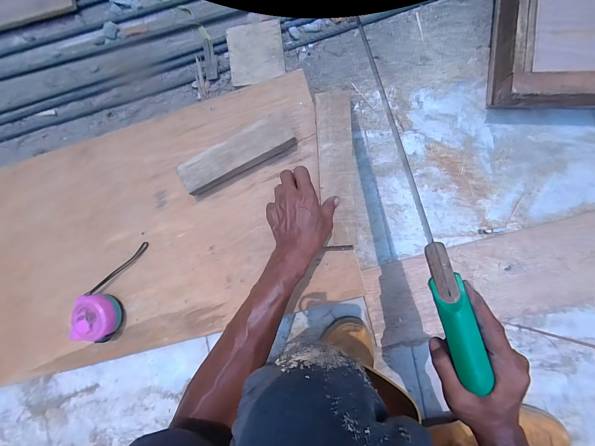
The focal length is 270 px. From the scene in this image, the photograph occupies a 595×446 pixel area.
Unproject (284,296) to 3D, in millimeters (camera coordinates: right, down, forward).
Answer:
(-16, 90, 336)

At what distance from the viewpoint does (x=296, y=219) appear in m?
0.364

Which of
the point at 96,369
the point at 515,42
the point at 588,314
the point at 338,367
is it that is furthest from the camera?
the point at 96,369

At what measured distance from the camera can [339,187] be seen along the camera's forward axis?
1.446 feet

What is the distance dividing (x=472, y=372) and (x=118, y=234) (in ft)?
1.887

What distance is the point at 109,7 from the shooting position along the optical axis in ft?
1.908

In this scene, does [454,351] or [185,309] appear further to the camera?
[185,309]

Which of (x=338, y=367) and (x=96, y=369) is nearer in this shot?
(x=338, y=367)

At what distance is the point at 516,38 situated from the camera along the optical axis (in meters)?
0.444

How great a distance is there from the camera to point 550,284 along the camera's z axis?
0.498 meters

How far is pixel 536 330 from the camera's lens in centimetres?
50.7

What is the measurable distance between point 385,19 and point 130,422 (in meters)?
0.976

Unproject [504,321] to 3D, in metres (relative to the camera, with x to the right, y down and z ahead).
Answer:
(0.387, 0.183, 0.512)

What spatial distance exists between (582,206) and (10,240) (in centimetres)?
109.3

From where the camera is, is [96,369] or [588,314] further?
[96,369]

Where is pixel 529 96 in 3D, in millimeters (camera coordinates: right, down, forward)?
(386, -211, 456)

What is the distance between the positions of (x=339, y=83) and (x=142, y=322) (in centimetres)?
59.0

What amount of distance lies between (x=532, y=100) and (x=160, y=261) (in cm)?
70.8

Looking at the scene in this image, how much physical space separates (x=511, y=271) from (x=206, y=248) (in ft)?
1.820

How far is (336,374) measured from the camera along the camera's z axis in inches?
7.56

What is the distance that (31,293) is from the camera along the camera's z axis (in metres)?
0.542

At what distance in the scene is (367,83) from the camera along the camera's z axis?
534 millimetres

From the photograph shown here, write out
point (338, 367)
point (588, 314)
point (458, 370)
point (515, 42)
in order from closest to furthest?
point (338, 367), point (458, 370), point (515, 42), point (588, 314)
